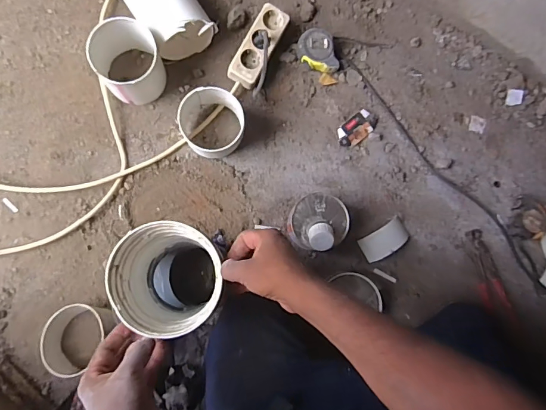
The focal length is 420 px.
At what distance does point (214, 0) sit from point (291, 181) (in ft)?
1.34

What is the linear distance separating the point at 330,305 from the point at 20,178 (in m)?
0.68

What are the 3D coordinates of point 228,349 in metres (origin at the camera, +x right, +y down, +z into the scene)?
(-0.066, 0.215, 0.628)

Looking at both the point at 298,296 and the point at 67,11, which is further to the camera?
the point at 67,11

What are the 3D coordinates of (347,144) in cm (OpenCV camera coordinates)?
(15.0, -12.0, 83.9)

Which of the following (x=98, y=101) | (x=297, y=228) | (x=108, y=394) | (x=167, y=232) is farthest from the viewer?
(x=98, y=101)

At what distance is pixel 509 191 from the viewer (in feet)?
2.87

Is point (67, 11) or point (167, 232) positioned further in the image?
point (67, 11)

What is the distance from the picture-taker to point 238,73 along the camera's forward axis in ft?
2.64

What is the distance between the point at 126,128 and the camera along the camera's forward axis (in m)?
0.84

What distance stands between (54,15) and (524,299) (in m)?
1.08

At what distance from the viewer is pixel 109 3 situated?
842 mm

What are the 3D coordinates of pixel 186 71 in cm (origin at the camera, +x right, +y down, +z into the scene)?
(-17.1, -26.6, 85.3)

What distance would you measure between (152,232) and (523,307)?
28.44 inches

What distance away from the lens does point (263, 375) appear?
578 millimetres

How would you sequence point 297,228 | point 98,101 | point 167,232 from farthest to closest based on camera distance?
point 98,101 → point 297,228 → point 167,232

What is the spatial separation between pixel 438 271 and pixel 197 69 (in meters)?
0.62

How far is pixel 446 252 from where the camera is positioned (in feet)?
2.72

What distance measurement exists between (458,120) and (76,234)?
0.80 m

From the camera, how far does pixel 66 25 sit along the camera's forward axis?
2.792ft

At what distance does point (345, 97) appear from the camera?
0.86m

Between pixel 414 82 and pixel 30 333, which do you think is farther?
pixel 414 82

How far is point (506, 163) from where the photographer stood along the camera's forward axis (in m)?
0.88
